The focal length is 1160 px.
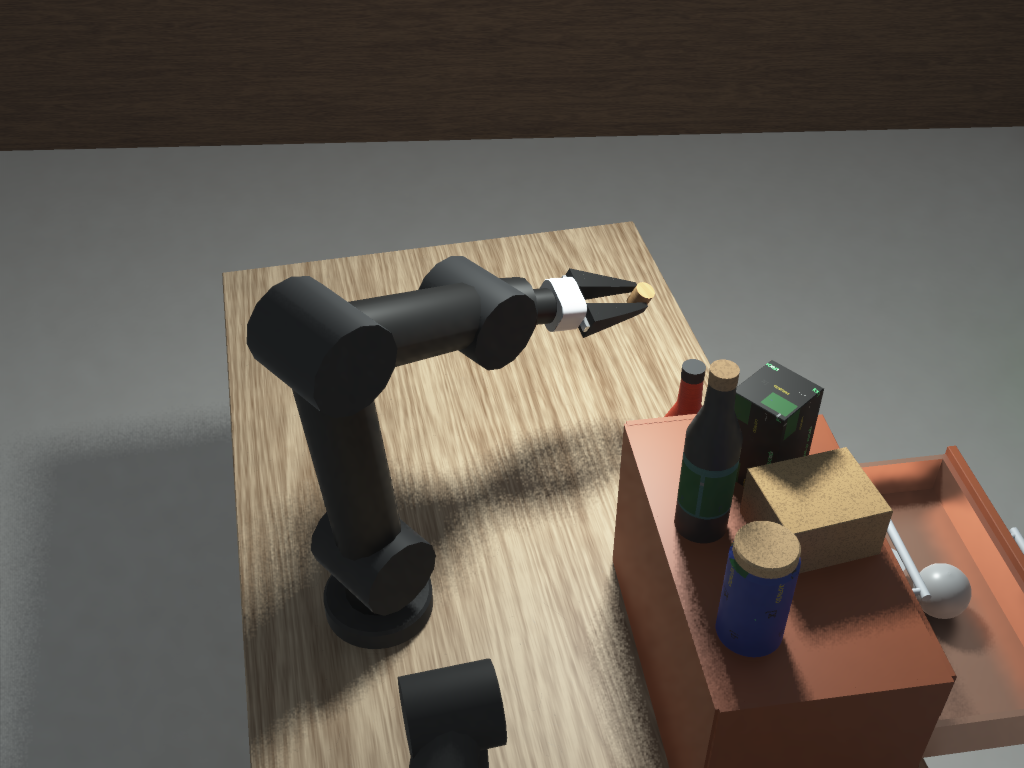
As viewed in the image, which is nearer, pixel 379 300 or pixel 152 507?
pixel 379 300

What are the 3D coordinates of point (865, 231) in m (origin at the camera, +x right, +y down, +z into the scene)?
(1.112, -0.480, 3.662)

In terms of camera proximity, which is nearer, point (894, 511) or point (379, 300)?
point (379, 300)

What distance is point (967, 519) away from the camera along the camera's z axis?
1502 mm

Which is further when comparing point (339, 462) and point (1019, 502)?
point (1019, 502)

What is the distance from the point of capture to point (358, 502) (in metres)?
1.353

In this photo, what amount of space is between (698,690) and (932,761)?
4.302 ft

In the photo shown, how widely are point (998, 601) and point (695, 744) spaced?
0.472 m

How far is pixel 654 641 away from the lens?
4.575 ft

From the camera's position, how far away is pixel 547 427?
1822 millimetres

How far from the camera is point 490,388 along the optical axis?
1892mm

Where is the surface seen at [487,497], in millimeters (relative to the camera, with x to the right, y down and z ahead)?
(-36, 167, 1710)

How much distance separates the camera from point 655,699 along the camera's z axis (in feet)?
4.663

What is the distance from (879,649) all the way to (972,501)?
0.389 m

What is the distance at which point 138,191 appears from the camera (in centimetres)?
384.4

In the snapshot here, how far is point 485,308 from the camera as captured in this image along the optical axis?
1.449 m

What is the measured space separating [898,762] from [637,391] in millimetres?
774
